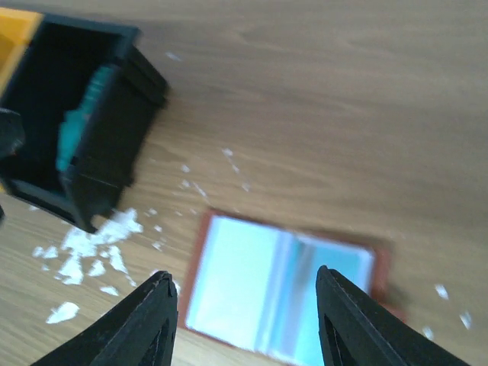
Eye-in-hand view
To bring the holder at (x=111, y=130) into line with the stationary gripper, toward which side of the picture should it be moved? Right.
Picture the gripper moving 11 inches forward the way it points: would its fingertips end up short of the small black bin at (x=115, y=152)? Nope.
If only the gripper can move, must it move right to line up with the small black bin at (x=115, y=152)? Nope.
